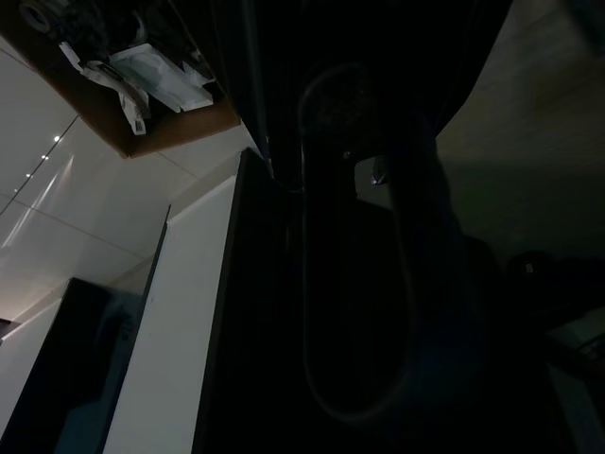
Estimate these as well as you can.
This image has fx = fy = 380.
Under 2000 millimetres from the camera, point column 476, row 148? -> yes
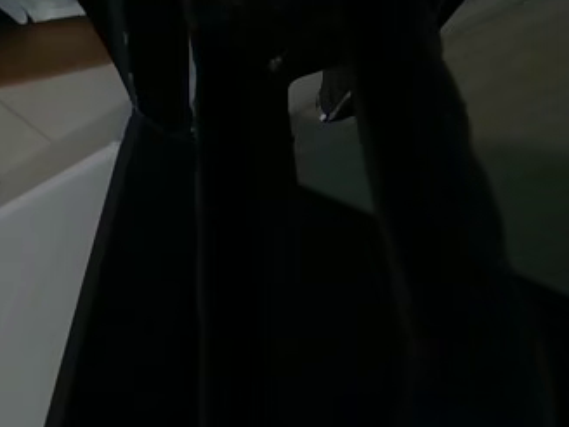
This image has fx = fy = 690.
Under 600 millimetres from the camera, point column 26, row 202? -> no
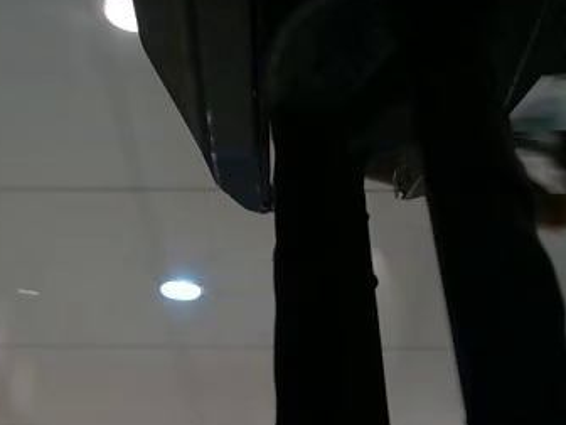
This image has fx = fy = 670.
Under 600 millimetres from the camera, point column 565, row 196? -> no
